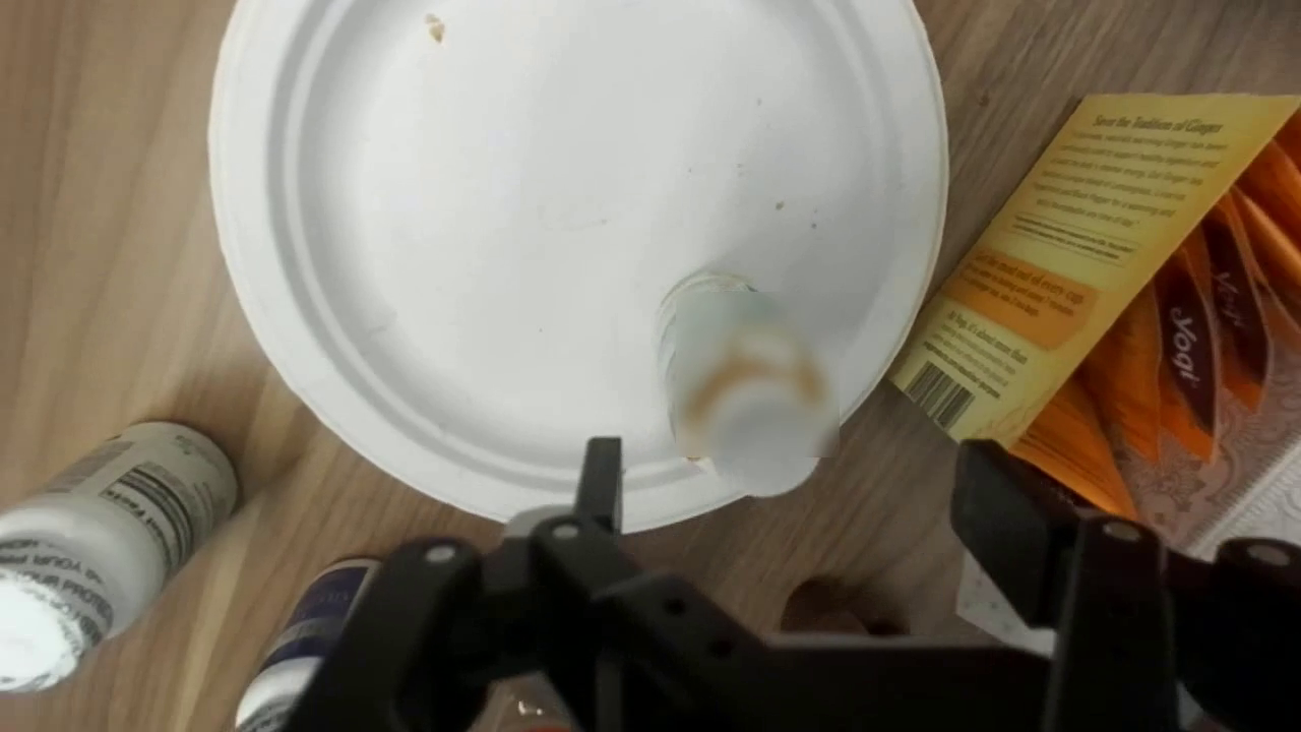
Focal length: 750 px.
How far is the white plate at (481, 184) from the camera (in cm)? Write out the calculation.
Real size ~ 21.6 cm
Edges: (228, 265), (932, 265)
Apparent size = 932 - 228 = 704 px
Distance = focal length * real size / apparent size = 750 * 21.6 / 704 = 23.0 cm
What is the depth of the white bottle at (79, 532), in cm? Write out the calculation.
Real size ~ 4.3 cm
Edges: (44, 489), (142, 610)
Apparent size = sqrt((142 - 44)**2 + (610 - 489)**2) = 156 px
Distance = focal length * real size / apparent size = 750 * 4.3 / 156 = 20.7 cm
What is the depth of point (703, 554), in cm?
29.7
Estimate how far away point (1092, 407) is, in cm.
24.0
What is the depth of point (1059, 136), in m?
0.241
